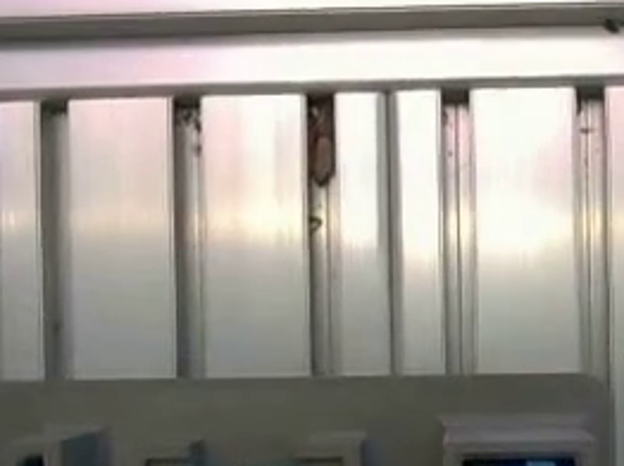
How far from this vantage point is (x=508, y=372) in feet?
0.884

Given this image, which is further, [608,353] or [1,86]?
[1,86]

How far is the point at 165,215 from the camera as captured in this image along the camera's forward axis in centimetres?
29.4

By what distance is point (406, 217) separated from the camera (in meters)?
0.281

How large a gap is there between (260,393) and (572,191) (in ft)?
0.355

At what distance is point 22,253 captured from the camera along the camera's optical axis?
301mm

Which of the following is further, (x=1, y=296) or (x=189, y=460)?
(x=1, y=296)

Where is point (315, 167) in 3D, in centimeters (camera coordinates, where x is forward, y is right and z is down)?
(29.2, 0.2, -1.9)

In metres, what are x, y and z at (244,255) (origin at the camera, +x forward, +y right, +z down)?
(0.289, -0.019, 0.007)

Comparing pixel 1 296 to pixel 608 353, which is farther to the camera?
pixel 1 296

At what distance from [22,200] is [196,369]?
0.073 m

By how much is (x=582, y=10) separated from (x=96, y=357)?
177mm

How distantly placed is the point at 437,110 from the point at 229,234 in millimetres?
71

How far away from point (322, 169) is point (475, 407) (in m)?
0.085

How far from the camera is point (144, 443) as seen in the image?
272 millimetres

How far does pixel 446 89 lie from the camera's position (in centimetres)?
28.5

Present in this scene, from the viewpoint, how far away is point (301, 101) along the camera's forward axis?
29.1 centimetres

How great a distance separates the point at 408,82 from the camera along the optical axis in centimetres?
28.6

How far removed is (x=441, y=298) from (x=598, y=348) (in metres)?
0.049

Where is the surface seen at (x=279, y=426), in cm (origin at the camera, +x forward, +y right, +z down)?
(27.1, -0.9, 5.6)

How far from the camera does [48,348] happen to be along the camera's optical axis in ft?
0.975
